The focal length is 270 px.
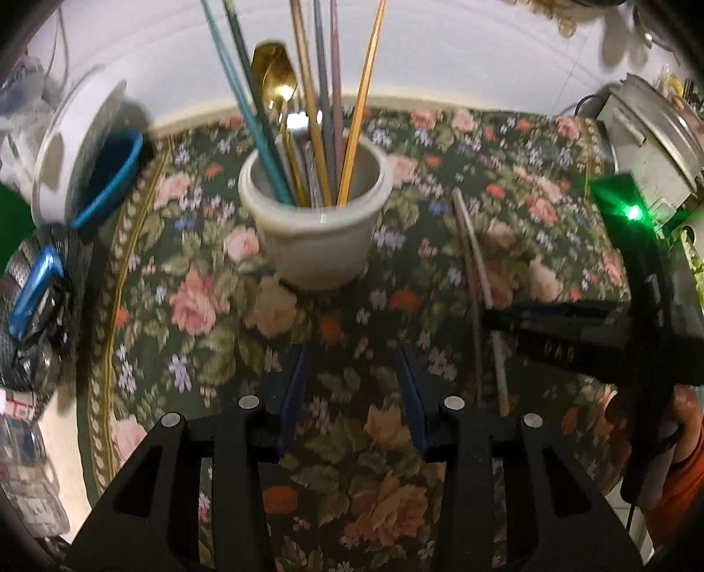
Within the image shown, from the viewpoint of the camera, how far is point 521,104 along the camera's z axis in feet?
1.067

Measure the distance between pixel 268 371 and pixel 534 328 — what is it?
184mm

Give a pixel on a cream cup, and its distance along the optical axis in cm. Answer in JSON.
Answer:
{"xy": [317, 238], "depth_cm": 14.4}

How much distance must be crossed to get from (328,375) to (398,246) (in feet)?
0.419

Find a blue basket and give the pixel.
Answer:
[110,176]

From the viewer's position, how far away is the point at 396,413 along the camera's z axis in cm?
17.6

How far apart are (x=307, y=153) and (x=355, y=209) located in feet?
0.221

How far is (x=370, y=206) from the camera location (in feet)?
0.455

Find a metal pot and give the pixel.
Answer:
[651, 145]

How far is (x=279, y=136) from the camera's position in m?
0.158

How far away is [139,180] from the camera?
24.0cm

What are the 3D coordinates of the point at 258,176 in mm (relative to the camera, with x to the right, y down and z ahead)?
(-58, -67, 152)

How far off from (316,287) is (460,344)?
124mm

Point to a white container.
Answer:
(75,145)

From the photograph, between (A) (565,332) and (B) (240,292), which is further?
(B) (240,292)

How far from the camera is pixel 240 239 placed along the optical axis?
229mm

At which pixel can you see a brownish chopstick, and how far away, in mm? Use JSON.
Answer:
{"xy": [469, 273], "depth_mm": 234}

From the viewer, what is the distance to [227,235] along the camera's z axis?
9.05 inches

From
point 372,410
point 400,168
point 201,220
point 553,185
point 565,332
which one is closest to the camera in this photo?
point 565,332

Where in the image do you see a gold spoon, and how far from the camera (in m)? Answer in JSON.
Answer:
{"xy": [277, 79], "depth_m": 0.135}

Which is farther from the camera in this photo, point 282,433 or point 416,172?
point 416,172

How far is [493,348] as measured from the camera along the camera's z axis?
0.203 meters

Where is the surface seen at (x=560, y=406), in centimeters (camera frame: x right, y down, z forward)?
(19.7, 11.6, 18.0)
